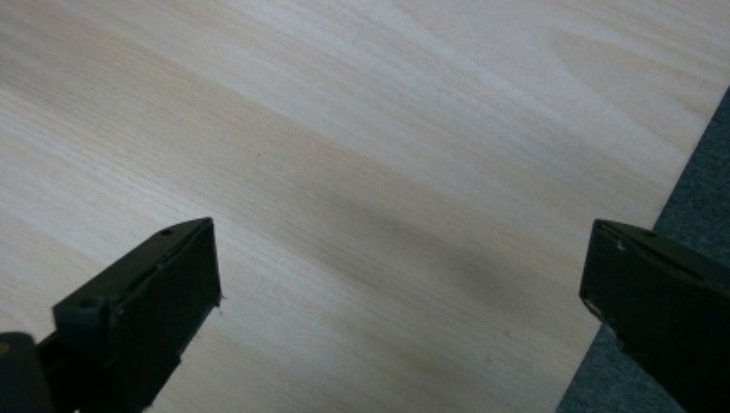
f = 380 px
- From where this photo was taken, how far away is the point at (x=433, y=329) in mm? No need to be exact.
= 133
- I need to know if the point at (x=371, y=257) is closer than 200 millimeters to the camera.
= yep
- How far away does the point at (x=105, y=303) sit from the point where this was shot in mm? No need to be exact.
= 56
- How far away from the viewer does the point at (x=324, y=42) sit in mm? No need to be exact.
= 135
- Quick one: depth of the point at (x=241, y=42) in mm? No need to be exact.
= 137
- From the camera, how far is the point at (x=229, y=67) in mm? No need to be exact.
= 138
